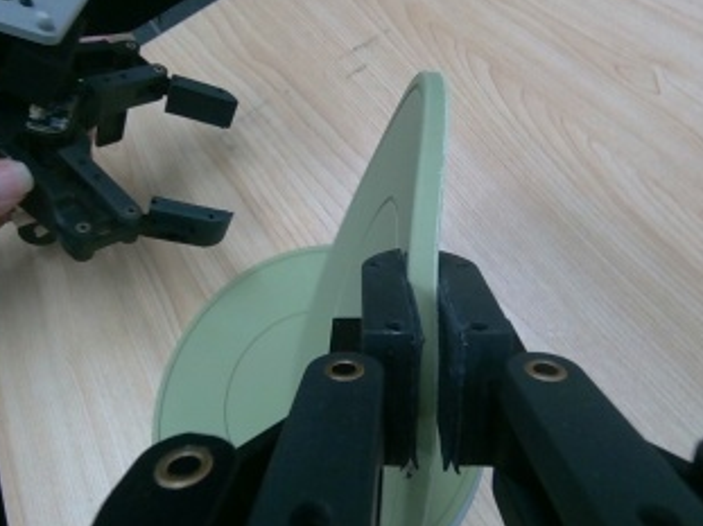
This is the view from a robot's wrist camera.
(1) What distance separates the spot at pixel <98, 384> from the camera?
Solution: It's 27.4 cm away.
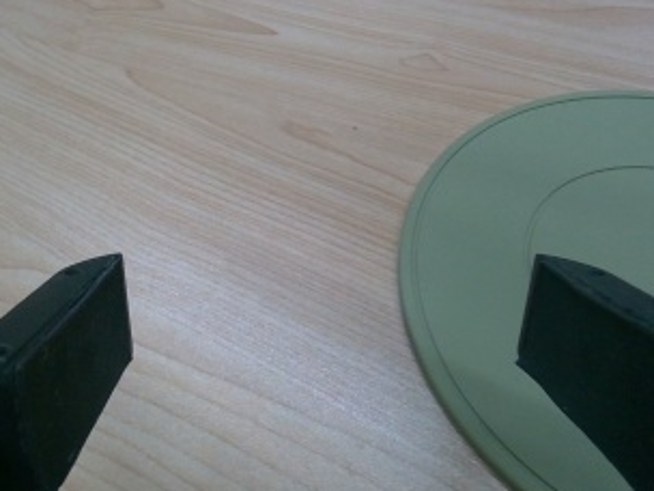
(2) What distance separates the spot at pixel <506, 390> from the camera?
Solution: It's 13.3 cm away.
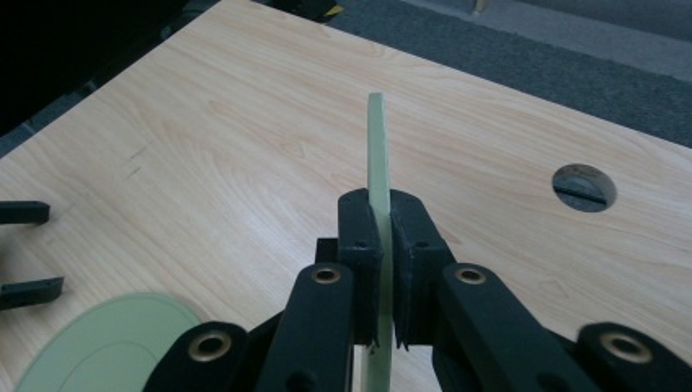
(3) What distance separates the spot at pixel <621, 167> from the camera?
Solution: It's 30.7 cm away.
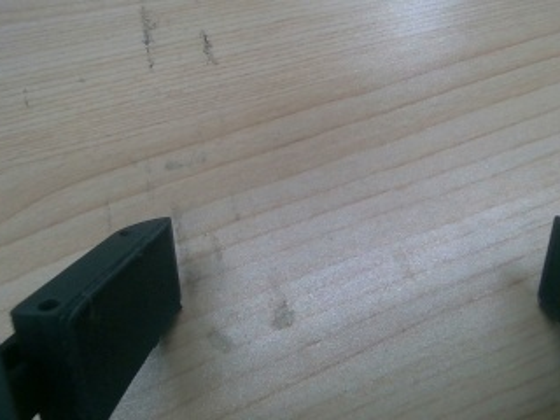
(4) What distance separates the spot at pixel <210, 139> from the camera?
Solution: It's 12.4 cm away.
